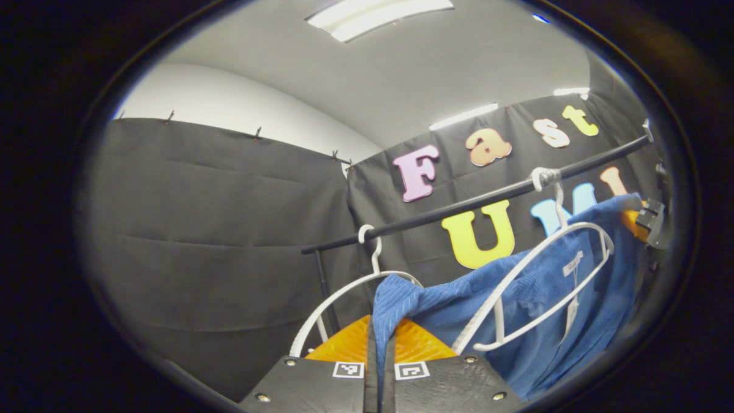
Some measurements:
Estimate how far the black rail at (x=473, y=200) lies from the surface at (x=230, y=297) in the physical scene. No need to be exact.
About 32 inches, straight-line.

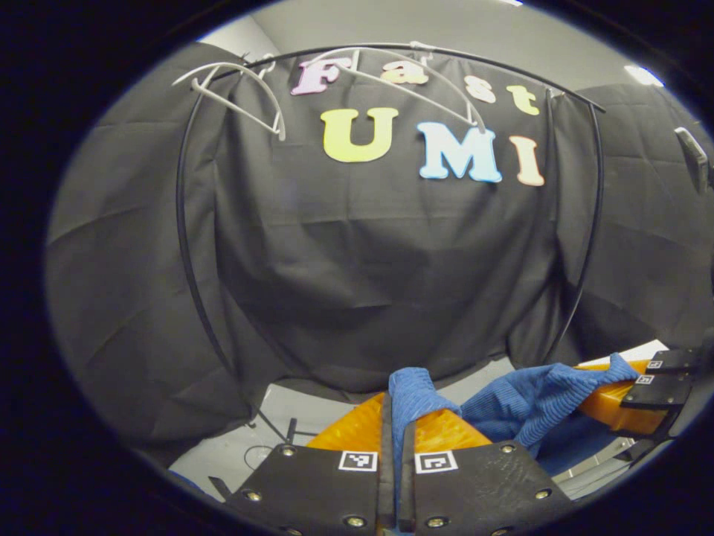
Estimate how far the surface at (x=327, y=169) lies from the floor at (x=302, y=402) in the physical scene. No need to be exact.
About 45 inches, straight-line.

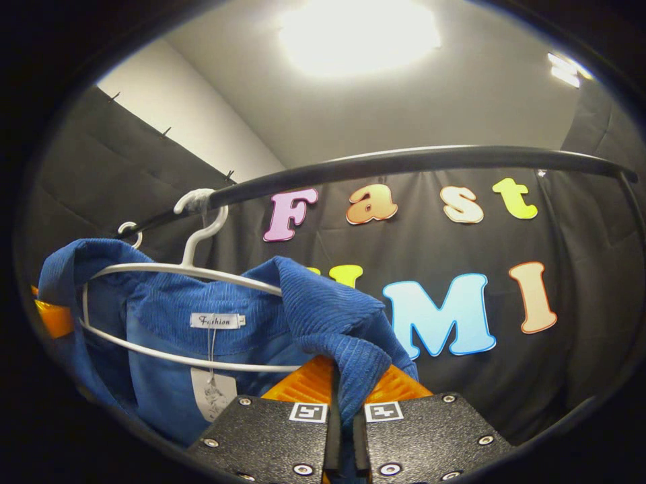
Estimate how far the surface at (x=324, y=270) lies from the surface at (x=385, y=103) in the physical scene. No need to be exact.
About 67 inches, straight-line.

